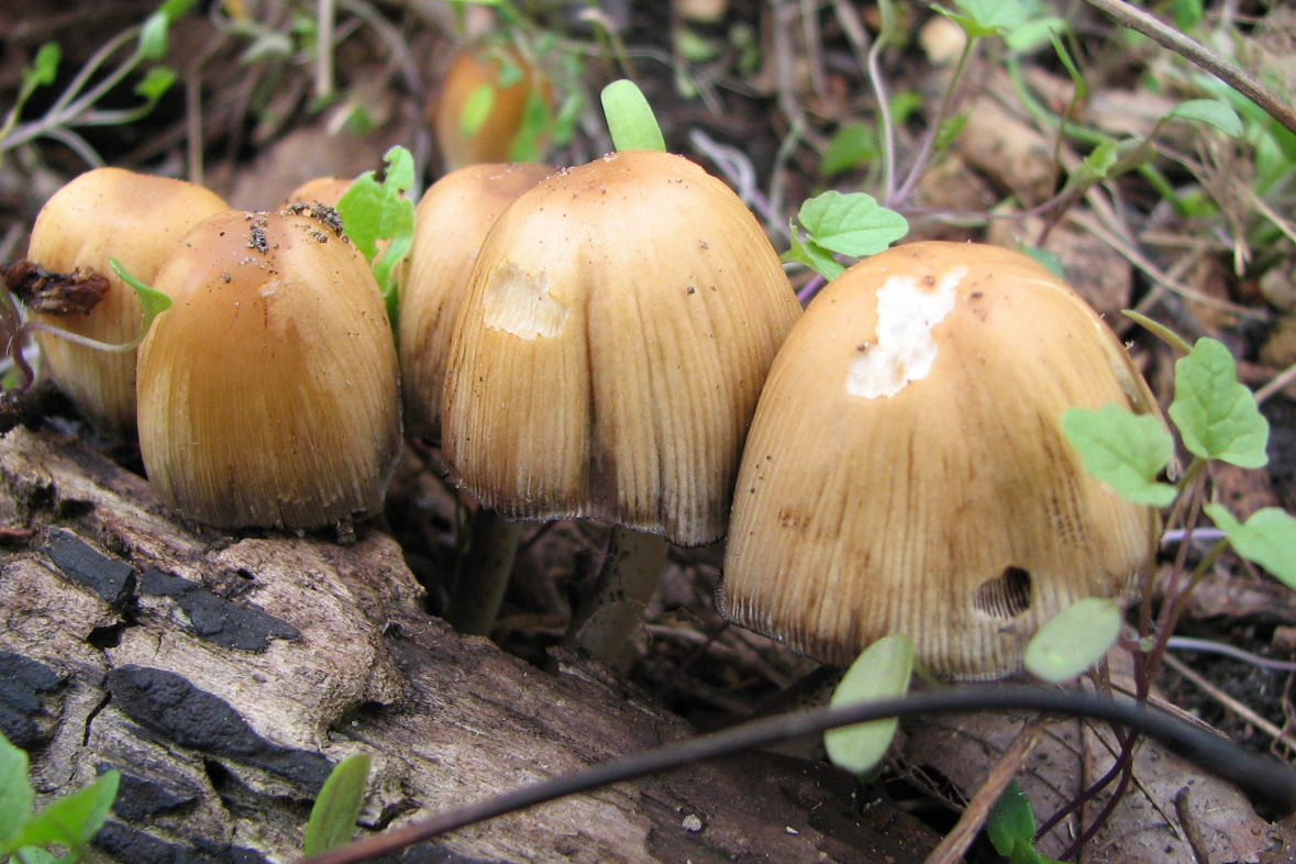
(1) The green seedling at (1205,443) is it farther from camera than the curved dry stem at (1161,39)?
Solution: No.
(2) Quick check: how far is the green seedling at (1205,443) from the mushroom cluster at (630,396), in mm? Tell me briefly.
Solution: Roughly 42 mm in a straight line.
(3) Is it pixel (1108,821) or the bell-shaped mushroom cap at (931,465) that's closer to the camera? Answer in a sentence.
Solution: That's the bell-shaped mushroom cap at (931,465).
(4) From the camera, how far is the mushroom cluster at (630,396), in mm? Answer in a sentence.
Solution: The camera is 104 mm from the mushroom cluster at (630,396).
